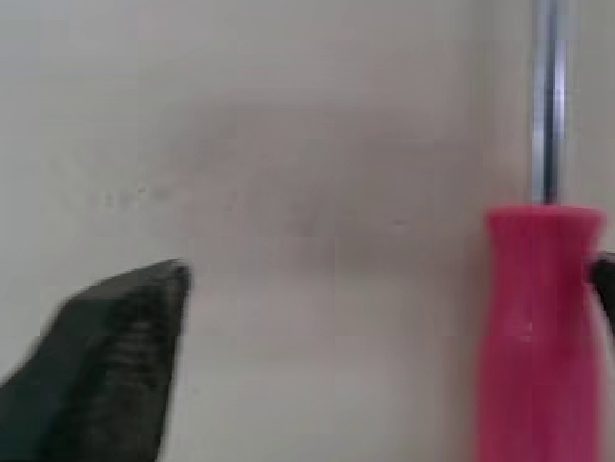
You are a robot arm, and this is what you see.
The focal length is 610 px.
- how far is it pixel (197, 247) to the screwdriver handle at (538, 368)
a. 6.5 cm b. 4.3 cm
- a
- What's the camera's distance to pixel (492, 336)?
a. 5.1 cm b. 10.6 cm c. 22.1 cm d. 45.9 cm
- b
- Between the screwdriver handle at (538, 368) and pixel (74, 307), which is nearer the lens?
a. pixel (74, 307) b. the screwdriver handle at (538, 368)
- a
- Under 5.5 cm from the camera, pixel (537, 353)?
a. Yes b. No
- b
